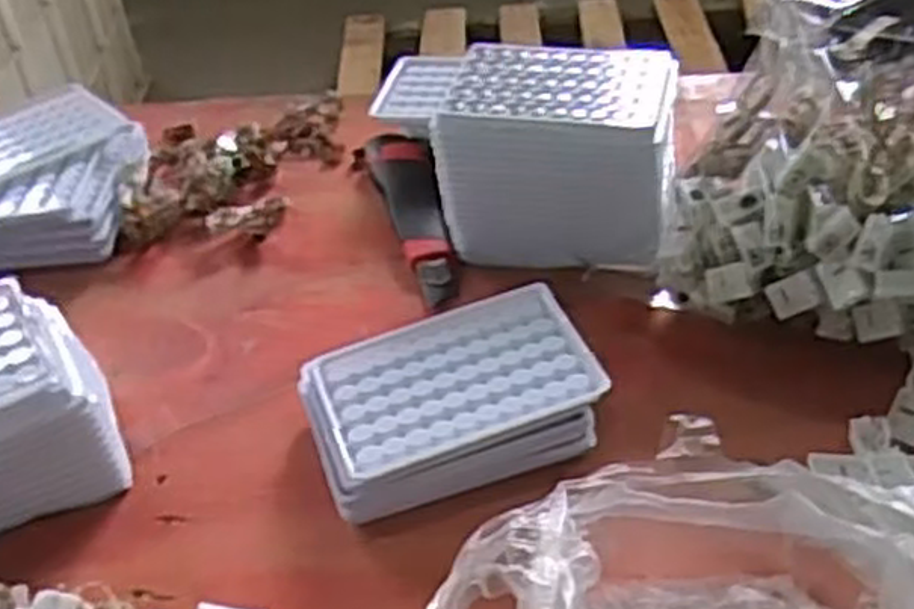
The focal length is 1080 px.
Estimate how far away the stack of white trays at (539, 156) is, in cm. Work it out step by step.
Endpoints: (432, 151), (673, 151)
Real size ≈ 14.4 cm
Size in pixels = 673 - 432 = 241 px
Depth = focal length * real size / size in pixels = 1080 * 14.4 / 241 = 64.5 cm
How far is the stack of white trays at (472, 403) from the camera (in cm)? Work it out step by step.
Endpoints: (316, 449), (599, 360)
Real size ≈ 15.1 cm
Size in pixels = sqrt((599 - 316)^2 + (449 - 360)^2) = 297 px
Depth = focal length * real size / size in pixels = 1080 * 15.1 / 297 = 54.9 cm
